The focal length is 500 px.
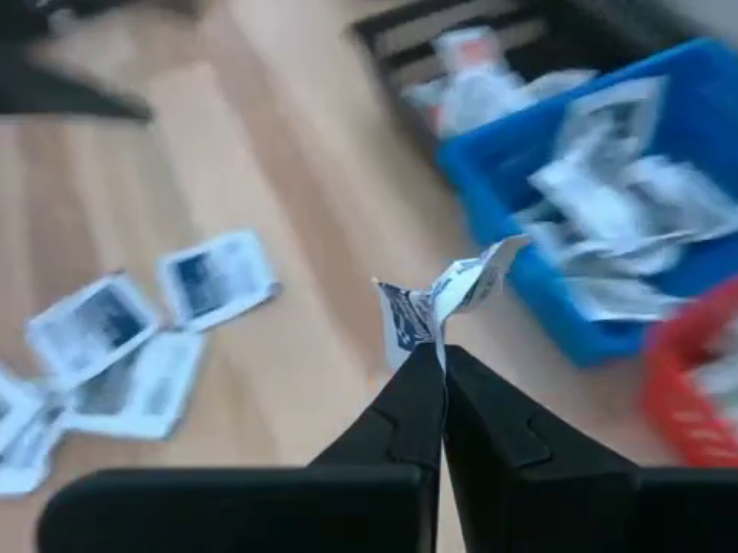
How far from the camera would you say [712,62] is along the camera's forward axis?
23.4 cm

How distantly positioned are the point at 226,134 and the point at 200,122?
0.075 ft

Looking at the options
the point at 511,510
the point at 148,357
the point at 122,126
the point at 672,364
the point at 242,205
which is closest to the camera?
the point at 511,510

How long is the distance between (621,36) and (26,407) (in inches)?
14.36

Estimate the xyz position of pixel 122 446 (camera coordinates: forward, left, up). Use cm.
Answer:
(21.6, 10.5, -7.2)

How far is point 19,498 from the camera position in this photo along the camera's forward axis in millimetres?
209

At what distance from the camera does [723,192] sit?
0.820 ft

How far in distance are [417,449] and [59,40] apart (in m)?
0.450

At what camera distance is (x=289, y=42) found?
1.190 feet

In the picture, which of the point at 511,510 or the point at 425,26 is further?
the point at 425,26

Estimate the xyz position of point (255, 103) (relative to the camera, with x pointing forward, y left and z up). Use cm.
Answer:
(32.9, 7.3, 11.3)

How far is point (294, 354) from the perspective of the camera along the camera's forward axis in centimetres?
23.2

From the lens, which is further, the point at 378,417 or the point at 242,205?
the point at 242,205

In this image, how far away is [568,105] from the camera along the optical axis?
0.738 feet

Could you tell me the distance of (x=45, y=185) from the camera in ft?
1.000

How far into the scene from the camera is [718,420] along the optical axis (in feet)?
0.471

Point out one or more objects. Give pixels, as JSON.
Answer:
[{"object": "small white packet", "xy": [442, 295]}]

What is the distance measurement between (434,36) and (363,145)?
7.8 cm
